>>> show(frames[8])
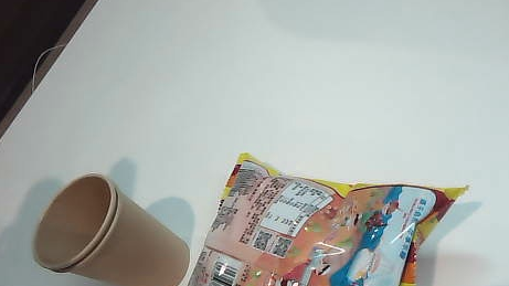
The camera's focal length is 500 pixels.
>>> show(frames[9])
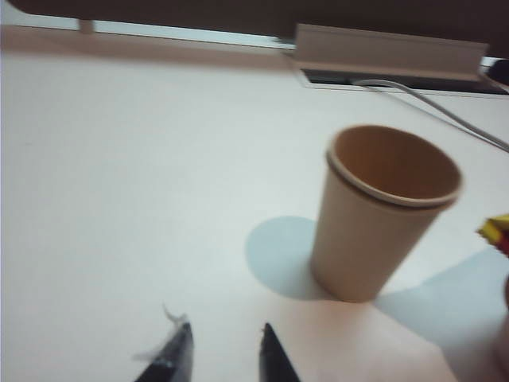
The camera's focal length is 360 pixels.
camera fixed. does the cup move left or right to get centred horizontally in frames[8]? Right
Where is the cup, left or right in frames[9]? Right
